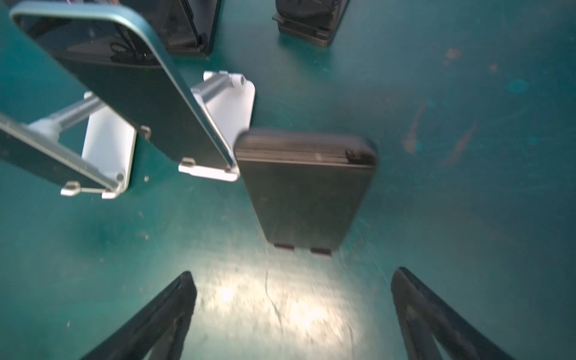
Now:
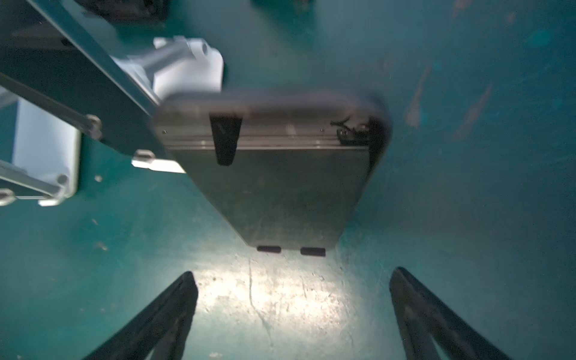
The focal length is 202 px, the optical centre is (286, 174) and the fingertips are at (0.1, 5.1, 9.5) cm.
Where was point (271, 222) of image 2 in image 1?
[285, 225]
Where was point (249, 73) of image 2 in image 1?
[275, 100]
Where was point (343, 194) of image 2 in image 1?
[348, 205]
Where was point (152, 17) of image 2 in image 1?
[201, 52]
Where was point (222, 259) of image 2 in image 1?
[243, 253]
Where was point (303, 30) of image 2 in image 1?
[321, 68]
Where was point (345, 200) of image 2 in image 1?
[349, 211]
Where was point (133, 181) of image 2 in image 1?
[174, 183]
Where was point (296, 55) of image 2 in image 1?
[315, 87]
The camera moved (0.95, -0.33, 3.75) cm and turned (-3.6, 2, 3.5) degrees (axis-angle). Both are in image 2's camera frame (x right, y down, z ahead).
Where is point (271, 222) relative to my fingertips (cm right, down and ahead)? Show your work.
In image 1: (285, 225)
Lens distortion: small, but non-square pixels can throw off triangulation
Estimated depth ≈ 11.7 cm
Right of the camera ≈ -0.9 cm
Down from the camera ≈ 2.6 cm
Offset = (right, down, depth) - fingertips = (-0.9, 2.6, 11.7) - (0.1, 5.1, 9.5) = (-1.0, -2.5, 2.2) cm
Would the fingertips close on that exact spot? no
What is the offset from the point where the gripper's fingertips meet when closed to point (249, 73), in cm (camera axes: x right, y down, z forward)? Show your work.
In image 1: (275, 100)
Lens distortion: small
With the camera's turn undone = (275, 100) rotated by (3.6, -2, -3.5) degrees = (263, 86)
Parallax in x = 263 - 249 = 14 px
Pixels from centre = 263 - 286 = -23 px
Depth = (focal length × move right - pixels from centre × move ahead) / parallax = (202 × 0.95 - (-23) × 3.75) / 14 = (191.9 - (-86.25)) / 14 = 278.15 / 14 = 19.9 cm
Right of the camera ≈ -3.6 cm
Down from the camera ≈ -9.3 cm
Offset = (right, down, depth) - fingertips = (-3.6, -9.3, 19.9) - (0.1, 5.1, 9.5) = (-3.7, -14.4, 10.4) cm
Would the fingertips close on that exact spot? no
